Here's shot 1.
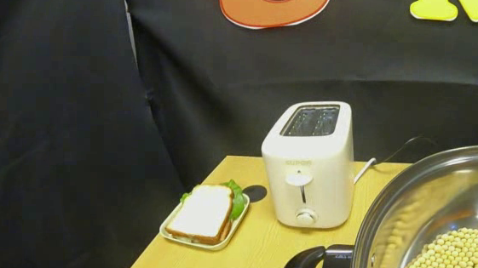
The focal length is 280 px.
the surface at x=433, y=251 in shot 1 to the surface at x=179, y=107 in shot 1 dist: 69 centimeters
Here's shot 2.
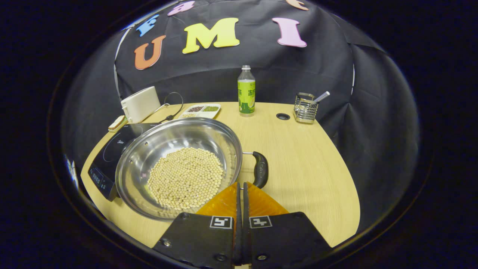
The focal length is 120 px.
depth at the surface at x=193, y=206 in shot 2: 16 centimeters
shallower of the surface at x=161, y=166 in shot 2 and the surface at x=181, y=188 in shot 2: the surface at x=181, y=188 in shot 2
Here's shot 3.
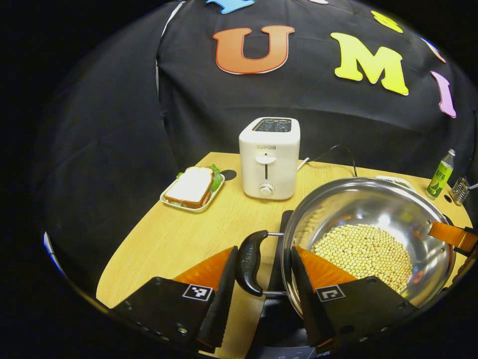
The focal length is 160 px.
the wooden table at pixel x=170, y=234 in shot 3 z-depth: 28 centimeters
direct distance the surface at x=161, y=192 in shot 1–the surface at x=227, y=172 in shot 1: 25 centimeters
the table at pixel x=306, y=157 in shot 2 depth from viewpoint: 26 centimeters
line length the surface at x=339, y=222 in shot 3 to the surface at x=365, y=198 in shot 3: 6 centimeters
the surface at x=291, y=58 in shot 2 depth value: 49 centimeters
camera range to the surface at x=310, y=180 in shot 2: 21 centimeters
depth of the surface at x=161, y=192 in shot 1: 74 centimeters
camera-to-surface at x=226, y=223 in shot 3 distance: 30 centimeters
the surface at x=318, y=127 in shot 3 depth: 51 centimeters
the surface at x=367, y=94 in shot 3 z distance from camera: 36 centimeters
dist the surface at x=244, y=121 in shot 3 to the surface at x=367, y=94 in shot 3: 50 centimeters
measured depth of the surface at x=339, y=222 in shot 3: 20 centimeters
